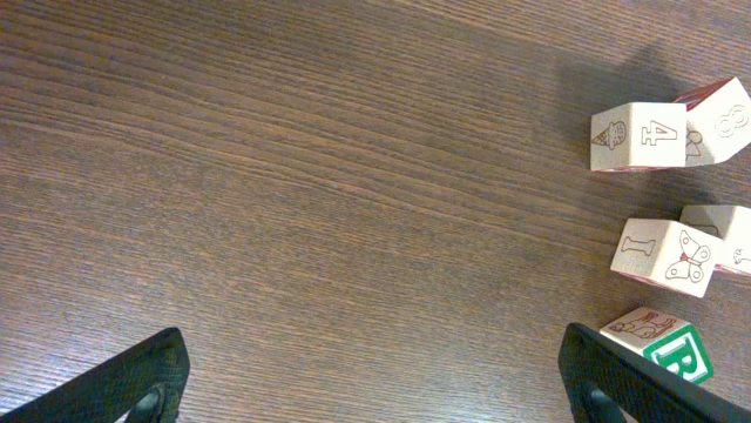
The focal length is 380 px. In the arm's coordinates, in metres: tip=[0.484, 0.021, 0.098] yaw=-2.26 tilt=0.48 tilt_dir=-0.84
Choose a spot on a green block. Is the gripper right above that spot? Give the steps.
Green block: at (676, 353)
Spot straight below the gripper: (359, 280)
Offset right in the image ≈ 0.153 m
Offset up in the image ≈ -0.031 m
Image right, in the arm's axes = (cos(yaw), sin(yaw)) = (cos(-2.26), sin(-2.26)) = (-0.636, -0.772)
Image up, in the arm's axes = (-sin(yaw), cos(yaw)) = (0.772, -0.636)
Move = offset right · image right + offset up · image up = 0.153 · (-0.636, -0.772) + (-0.031) · (0.772, -0.636) = (-0.121, -0.098) m
New position = tip + move = (0.484, 0.021) + (-0.121, -0.098) = (0.363, -0.077) m
Length of the move = √((-0.121)² + (-0.098)²) = 0.156 m
Lined up (within 0.02 m)? 0.156 ≥ 0.02, so no
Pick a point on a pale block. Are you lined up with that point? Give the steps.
Pale block: at (637, 142)
Spot straight below the gripper: (359, 280)
Offset right in the image ≈ 0.130 m
Offset up in the image ≈ 0.068 m
Image right, in the arm's axes = (cos(yaw), sin(yaw)) = (cos(-2.26), sin(-2.26)) = (-0.636, -0.772)
Image up, in the arm's axes = (-sin(yaw), cos(yaw)) = (0.772, -0.636)
Move = offset right · image right + offset up · image up = 0.130 · (-0.636, -0.772) + 0.068 · (0.772, -0.636) = (-0.030, -0.144) m
New position = tip + move = (0.484, 0.021) + (-0.030, -0.144) = (0.454, -0.123) m
Length of the move = √((-0.030)² + (-0.144)²) = 0.147 m
Lined up (within 0.02 m)? 0.147 ≥ 0.02, so no
